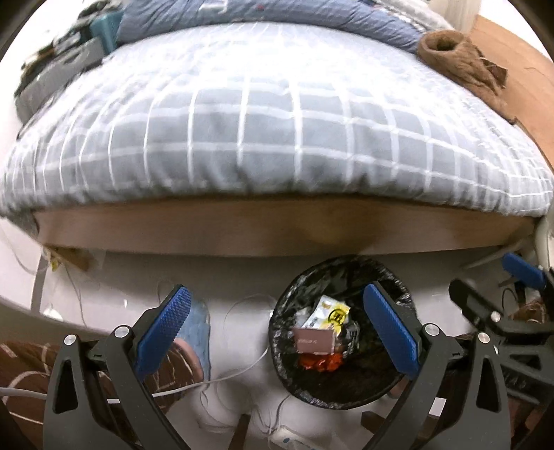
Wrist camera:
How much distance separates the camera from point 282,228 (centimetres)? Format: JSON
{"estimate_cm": 29.1}
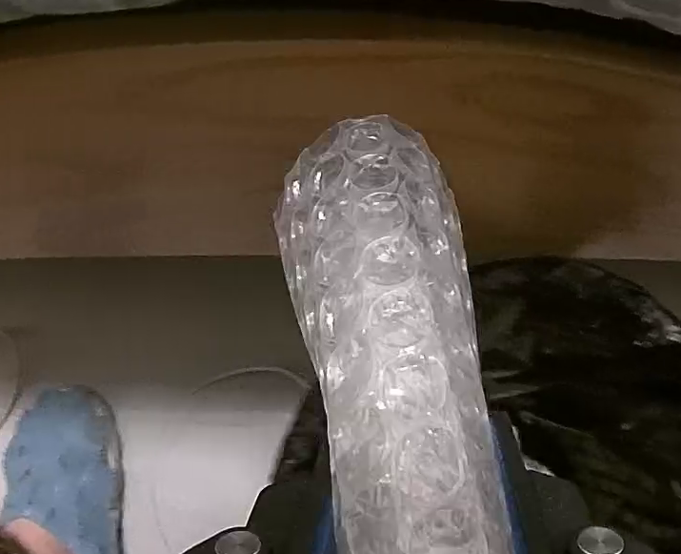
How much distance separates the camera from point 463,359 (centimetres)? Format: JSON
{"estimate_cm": 9.4}
